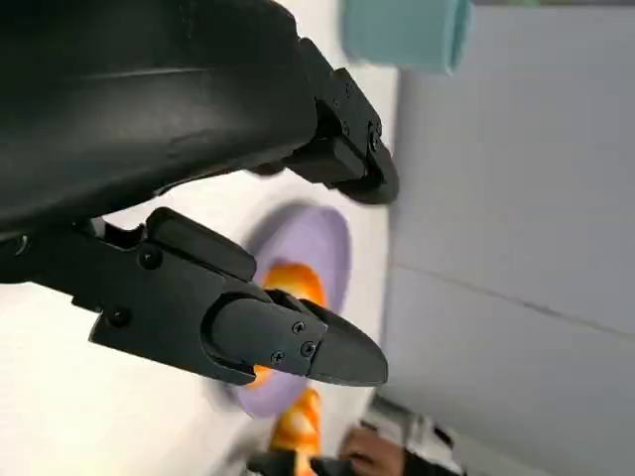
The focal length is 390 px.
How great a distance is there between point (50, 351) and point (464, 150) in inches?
18.07

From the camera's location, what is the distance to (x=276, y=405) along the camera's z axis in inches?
14.53

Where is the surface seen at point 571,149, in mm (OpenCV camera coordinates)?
(268, -98, 418)

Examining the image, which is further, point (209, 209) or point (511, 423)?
point (511, 423)

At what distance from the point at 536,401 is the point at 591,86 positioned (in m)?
0.493

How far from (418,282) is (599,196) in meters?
0.284

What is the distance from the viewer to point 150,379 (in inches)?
9.51

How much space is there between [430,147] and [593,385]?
0.425 m

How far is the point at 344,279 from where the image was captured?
448mm

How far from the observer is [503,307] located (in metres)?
0.578

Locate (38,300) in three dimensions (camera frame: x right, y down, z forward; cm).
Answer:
(-12.5, 2.7, 16.9)

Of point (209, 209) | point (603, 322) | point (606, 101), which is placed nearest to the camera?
point (209, 209)

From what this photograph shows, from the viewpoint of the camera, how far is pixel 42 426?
18.4 centimetres

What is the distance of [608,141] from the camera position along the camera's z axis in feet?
1.306

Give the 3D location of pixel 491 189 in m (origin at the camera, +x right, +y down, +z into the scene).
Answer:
(0.212, -0.063, 0.489)

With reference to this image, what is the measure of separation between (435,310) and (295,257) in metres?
0.370

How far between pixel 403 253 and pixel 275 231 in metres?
0.343

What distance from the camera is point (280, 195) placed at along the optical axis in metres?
0.322

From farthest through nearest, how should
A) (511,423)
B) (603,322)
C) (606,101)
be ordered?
(511,423) → (603,322) → (606,101)

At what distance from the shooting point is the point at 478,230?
53.0 centimetres

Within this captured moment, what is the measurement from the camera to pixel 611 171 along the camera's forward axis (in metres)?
0.412

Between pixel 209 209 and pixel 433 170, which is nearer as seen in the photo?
pixel 209 209

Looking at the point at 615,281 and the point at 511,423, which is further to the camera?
the point at 511,423
